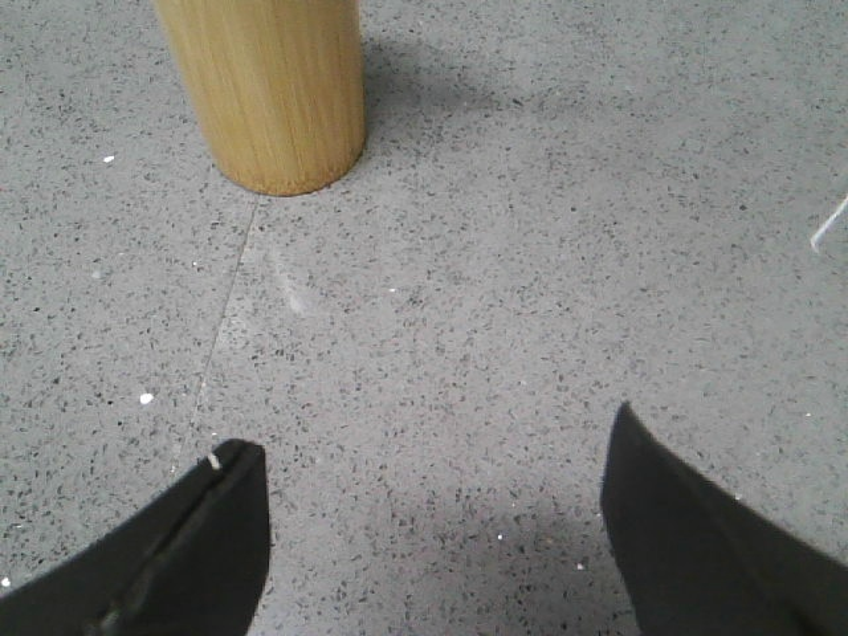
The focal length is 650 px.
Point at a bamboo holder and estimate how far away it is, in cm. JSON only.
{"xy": [269, 66], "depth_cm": 25.4}
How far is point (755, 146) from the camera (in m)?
0.34
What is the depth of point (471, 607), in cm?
23.6
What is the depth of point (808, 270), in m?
0.31
